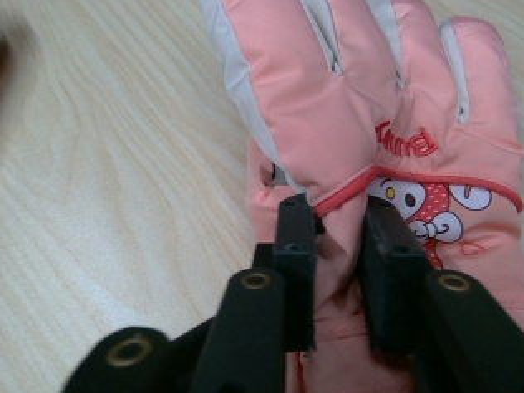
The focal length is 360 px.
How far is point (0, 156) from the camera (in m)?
0.153
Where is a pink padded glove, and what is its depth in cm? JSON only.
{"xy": [372, 95], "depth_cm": 10.1}
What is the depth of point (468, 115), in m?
0.122
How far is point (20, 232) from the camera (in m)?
0.140
